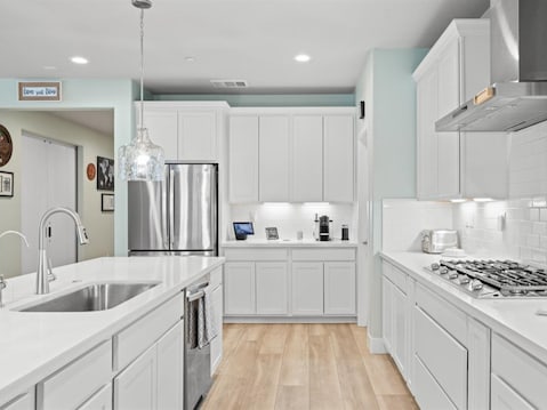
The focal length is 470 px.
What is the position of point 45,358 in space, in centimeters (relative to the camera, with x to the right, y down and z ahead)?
(-59, 40, 125)

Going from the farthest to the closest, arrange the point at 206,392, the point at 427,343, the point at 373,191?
the point at 373,191, the point at 206,392, the point at 427,343

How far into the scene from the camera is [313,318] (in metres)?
5.29

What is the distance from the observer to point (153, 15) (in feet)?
11.5

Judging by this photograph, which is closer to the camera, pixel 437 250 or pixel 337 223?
pixel 437 250

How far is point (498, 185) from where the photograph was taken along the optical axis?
2.98 meters

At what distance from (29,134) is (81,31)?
10.8 ft

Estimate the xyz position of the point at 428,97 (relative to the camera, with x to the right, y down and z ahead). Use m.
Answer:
(1.23, -0.85, 3.62)

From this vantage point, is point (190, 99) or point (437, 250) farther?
point (190, 99)

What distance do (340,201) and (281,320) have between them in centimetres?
153

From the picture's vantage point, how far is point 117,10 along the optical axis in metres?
3.47

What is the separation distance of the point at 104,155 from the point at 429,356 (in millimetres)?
7628

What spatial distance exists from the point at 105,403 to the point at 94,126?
7048mm

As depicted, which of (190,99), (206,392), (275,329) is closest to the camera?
(206,392)

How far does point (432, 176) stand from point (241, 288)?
2.61 metres

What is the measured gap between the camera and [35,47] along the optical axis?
4292mm

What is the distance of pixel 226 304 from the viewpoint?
5.30 m

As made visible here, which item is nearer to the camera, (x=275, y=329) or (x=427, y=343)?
(x=427, y=343)

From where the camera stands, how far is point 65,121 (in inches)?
290

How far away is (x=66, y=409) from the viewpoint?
1375 millimetres

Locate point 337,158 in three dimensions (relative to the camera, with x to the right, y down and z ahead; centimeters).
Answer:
(75, -55, 540)

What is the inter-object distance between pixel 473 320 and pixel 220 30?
9.73ft

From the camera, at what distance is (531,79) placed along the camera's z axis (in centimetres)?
224
